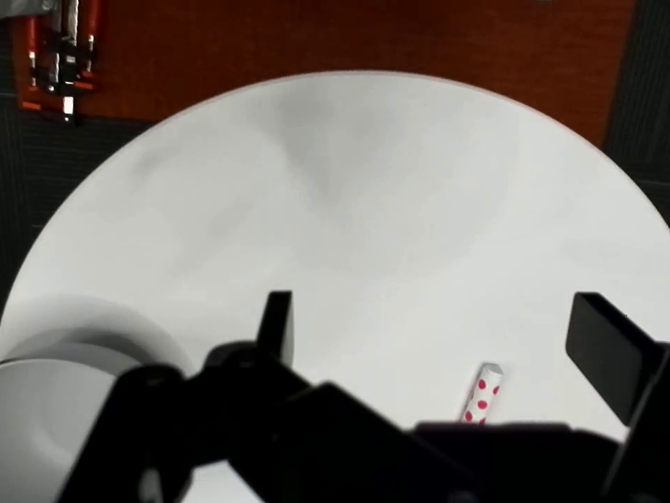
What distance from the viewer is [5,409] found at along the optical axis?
38.3cm

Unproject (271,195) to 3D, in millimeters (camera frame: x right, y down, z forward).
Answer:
(-46, -40, 368)

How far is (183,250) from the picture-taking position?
0.379 metres

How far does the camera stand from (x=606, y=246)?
386mm

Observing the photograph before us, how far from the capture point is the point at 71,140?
3.594ft

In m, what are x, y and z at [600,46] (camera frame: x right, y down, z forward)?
(0.548, -0.423, 1.064)

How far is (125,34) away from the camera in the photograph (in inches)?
40.32

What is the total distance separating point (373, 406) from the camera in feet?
1.401

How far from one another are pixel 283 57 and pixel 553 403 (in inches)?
33.72

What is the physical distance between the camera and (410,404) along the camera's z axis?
426 mm

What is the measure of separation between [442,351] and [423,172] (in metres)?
0.146

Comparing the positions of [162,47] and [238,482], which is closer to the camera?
[238,482]

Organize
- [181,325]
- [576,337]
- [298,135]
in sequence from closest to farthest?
[576,337], [298,135], [181,325]

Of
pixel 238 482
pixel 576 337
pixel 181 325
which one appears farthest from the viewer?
pixel 238 482

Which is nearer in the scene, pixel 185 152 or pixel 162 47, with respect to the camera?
pixel 185 152

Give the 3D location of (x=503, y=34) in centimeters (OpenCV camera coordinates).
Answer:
(34.3, -44.2, 104.9)

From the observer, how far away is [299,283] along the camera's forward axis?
1.282 ft

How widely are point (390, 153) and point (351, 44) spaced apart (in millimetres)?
767

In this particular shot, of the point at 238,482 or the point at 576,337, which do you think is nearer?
the point at 576,337

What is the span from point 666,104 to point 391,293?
3.399 ft

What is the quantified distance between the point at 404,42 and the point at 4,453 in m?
0.958

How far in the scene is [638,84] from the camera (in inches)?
42.95

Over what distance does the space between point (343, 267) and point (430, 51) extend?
810 millimetres
